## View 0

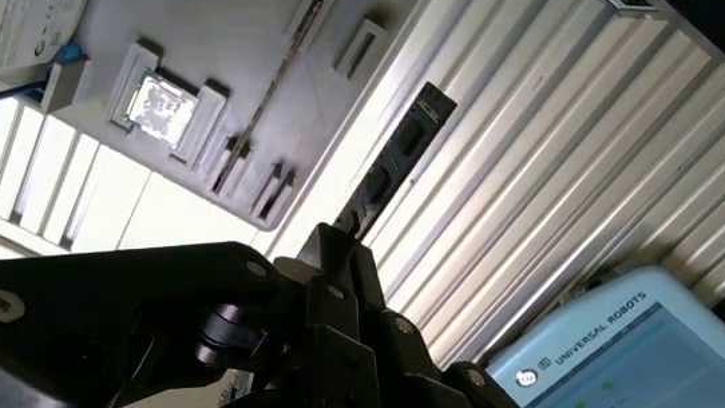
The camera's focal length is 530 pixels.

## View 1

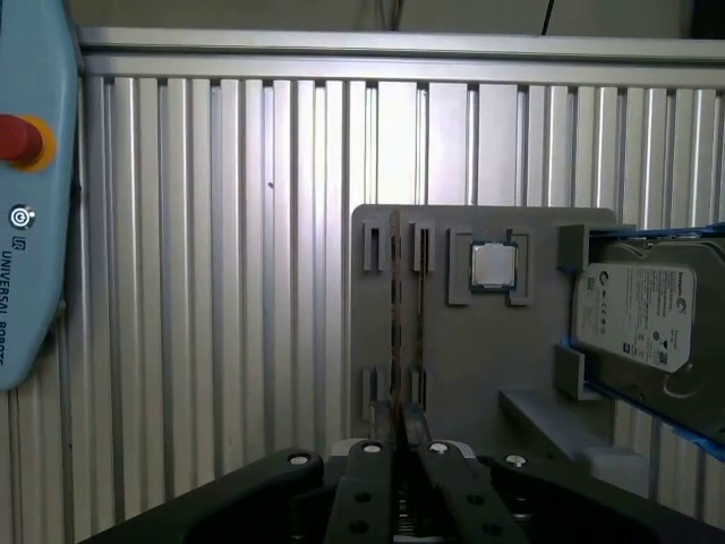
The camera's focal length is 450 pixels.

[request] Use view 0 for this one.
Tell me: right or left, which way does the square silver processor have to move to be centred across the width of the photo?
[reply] Right
